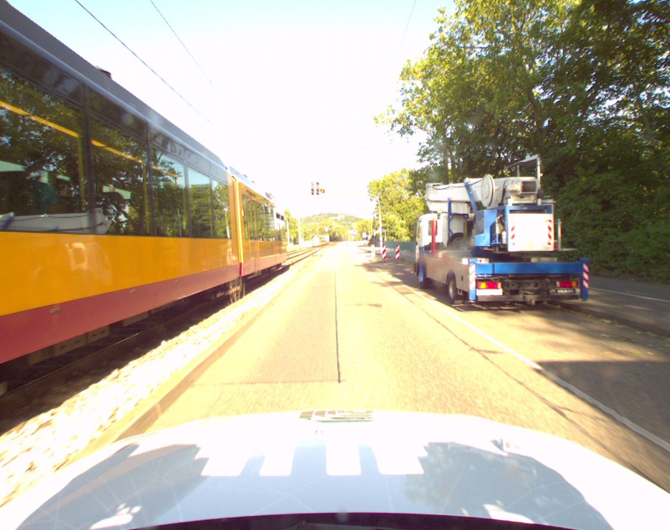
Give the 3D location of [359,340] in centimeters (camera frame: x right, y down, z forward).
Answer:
(37, 113, 702)

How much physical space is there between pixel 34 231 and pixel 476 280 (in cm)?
909

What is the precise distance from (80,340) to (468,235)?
777 cm

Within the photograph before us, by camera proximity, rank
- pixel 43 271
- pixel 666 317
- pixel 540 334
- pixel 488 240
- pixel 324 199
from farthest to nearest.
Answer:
1. pixel 324 199
2. pixel 488 240
3. pixel 666 317
4. pixel 540 334
5. pixel 43 271

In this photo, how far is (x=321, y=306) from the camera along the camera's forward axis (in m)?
10.7

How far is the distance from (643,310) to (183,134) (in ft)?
31.0

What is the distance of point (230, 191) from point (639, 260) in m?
12.1

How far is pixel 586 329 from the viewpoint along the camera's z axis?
25.2 ft

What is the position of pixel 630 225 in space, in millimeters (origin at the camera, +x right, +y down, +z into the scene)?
(10674, -1413, 16316)

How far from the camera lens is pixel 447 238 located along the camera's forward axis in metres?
14.3

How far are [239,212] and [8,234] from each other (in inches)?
356

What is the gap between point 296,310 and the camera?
10037 millimetres

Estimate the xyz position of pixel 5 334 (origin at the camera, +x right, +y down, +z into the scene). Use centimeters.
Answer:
(-262, 53, 358)

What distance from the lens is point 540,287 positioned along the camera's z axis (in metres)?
9.53

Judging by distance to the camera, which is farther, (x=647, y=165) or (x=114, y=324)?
(x=647, y=165)

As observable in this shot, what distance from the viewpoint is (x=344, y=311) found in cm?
983

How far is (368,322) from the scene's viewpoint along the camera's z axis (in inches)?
336

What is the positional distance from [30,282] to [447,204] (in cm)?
1220

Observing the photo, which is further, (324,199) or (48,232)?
(324,199)

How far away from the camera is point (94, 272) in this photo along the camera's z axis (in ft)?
16.0

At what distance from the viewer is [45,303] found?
407 cm

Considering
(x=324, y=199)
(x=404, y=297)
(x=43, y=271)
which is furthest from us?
(x=324, y=199)

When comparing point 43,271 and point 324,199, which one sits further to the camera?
point 324,199
